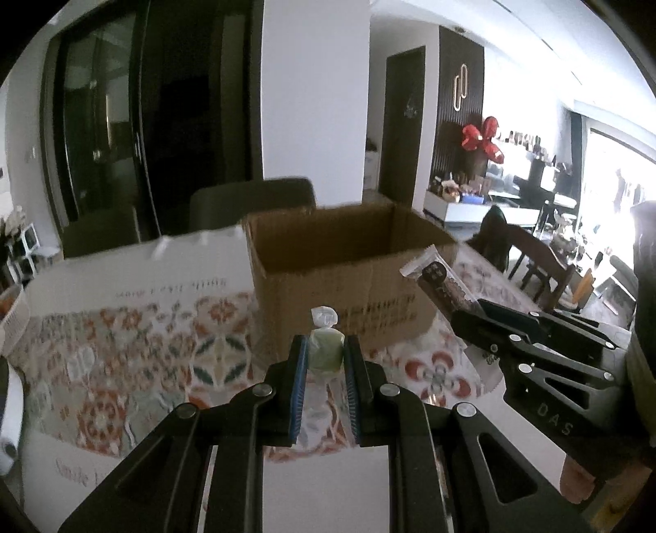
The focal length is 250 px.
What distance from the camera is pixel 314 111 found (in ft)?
3.755

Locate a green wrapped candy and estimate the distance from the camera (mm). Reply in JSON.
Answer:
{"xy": [326, 353], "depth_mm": 119}

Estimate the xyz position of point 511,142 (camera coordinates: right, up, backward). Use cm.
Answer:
(232.8, 170.8, -215.2)

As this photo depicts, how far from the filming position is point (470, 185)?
7.494 feet

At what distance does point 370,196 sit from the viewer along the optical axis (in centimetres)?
334.3

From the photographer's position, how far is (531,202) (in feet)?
8.539

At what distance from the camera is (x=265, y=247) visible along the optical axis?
336 mm

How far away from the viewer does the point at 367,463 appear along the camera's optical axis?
0.202 meters

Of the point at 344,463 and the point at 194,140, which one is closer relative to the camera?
the point at 344,463

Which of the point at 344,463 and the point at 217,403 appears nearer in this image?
the point at 344,463

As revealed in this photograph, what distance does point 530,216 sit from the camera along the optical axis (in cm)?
252.6

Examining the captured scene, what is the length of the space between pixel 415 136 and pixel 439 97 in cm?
64.7

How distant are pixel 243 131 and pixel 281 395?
1481 millimetres

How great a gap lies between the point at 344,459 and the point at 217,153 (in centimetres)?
159.7

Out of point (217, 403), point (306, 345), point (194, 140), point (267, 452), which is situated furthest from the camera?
point (194, 140)

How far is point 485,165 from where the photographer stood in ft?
7.201

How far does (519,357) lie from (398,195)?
330.2 cm

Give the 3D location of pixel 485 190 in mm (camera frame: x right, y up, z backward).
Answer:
(1776, 982, -2254)
